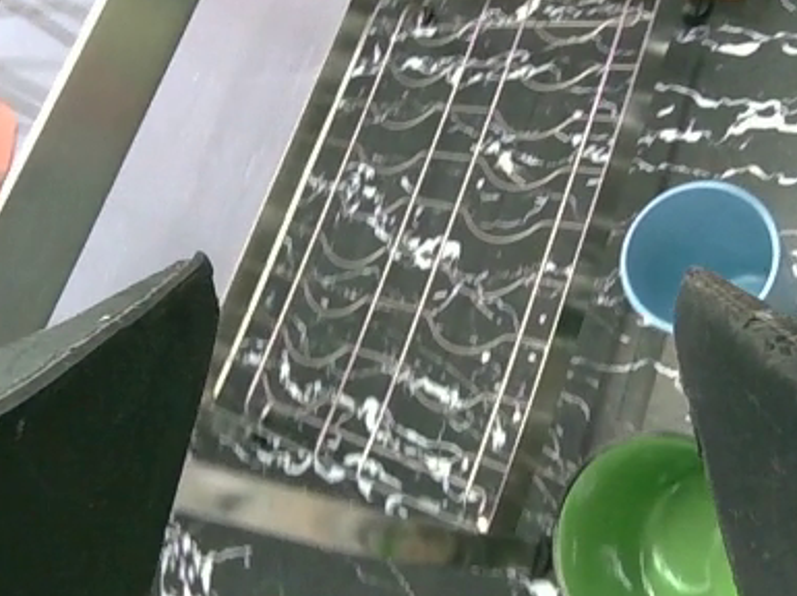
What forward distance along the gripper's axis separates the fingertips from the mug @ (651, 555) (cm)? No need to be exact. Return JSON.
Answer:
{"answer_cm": 5}
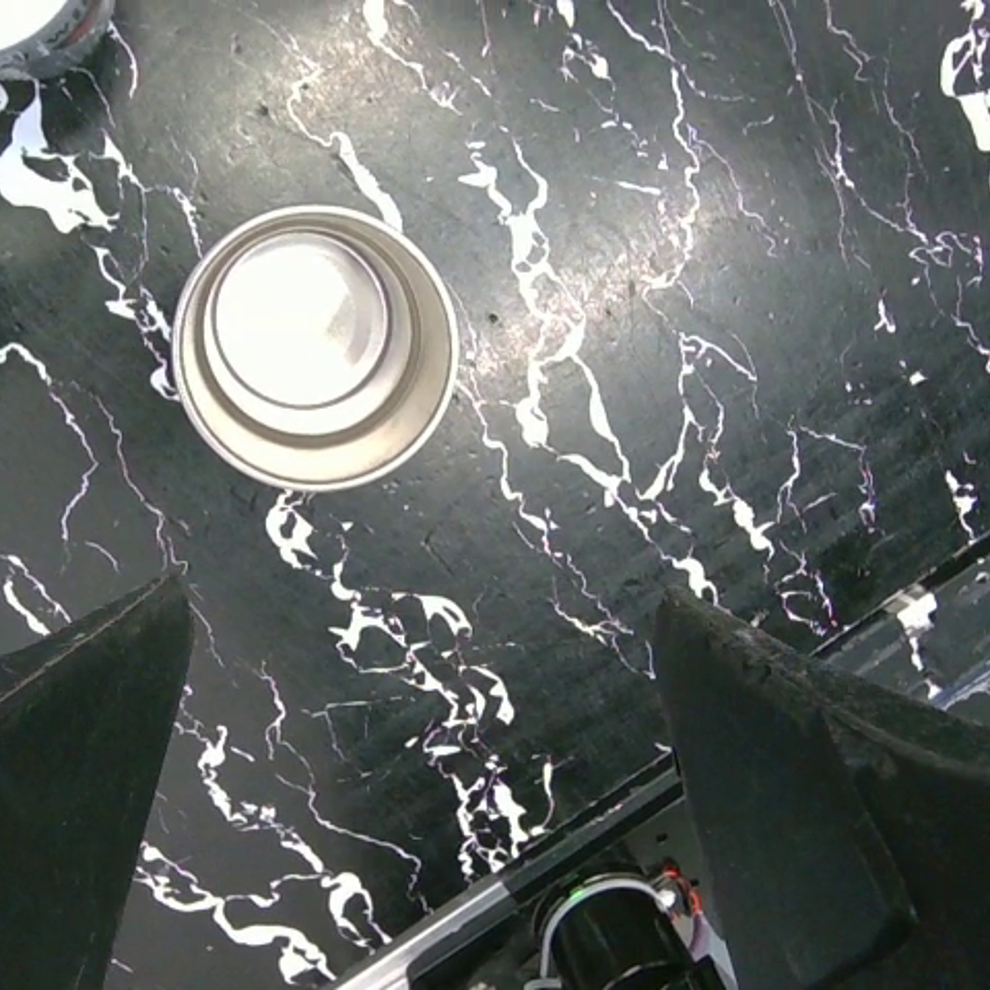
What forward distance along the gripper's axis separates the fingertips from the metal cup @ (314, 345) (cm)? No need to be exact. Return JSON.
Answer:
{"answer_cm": 15}
